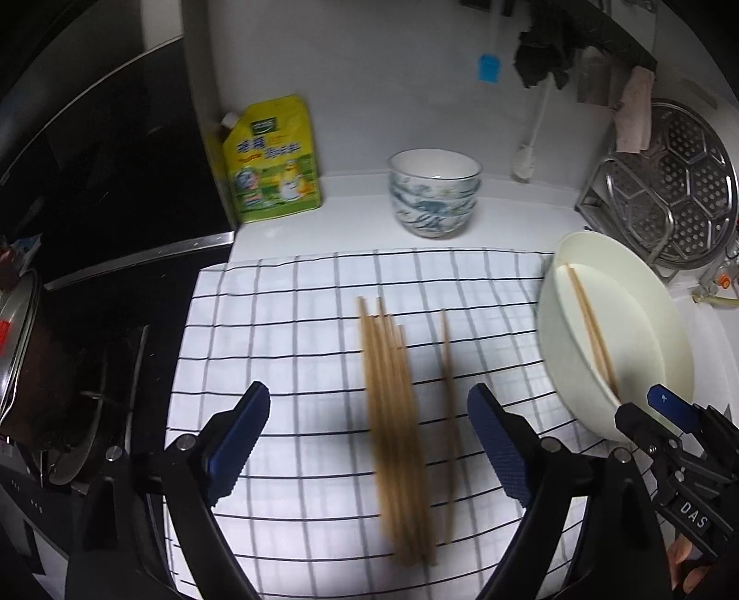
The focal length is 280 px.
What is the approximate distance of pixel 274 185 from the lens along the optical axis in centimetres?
36.1

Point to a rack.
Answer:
(670, 185)

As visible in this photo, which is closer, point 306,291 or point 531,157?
point 306,291

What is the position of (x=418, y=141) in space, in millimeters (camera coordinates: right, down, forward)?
(75, -254, 369)

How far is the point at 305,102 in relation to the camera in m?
0.300

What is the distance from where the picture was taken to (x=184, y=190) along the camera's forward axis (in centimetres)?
29.0

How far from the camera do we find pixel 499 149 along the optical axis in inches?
15.09

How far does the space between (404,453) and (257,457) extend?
129 millimetres

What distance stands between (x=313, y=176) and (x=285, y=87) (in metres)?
0.142

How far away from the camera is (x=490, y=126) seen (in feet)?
1.144

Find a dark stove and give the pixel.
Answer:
[115, 319]

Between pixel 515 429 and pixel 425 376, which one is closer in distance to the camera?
pixel 515 429

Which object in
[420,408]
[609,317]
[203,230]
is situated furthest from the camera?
[203,230]

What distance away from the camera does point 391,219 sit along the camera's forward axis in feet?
1.308

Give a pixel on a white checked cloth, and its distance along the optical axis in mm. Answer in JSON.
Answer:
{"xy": [287, 351], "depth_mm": 272}

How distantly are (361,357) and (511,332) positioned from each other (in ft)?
0.568

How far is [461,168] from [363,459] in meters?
0.363

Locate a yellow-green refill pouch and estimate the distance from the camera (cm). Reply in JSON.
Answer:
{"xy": [270, 159], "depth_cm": 34.1}

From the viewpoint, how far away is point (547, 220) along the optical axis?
436 millimetres

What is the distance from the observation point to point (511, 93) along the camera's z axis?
0.971ft

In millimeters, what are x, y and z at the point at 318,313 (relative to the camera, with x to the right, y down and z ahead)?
(-53, 4, 297)
